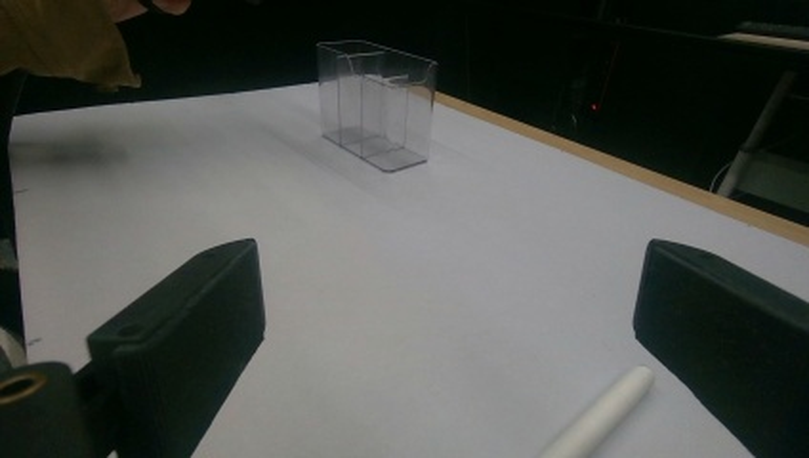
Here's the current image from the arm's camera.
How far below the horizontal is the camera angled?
~33°
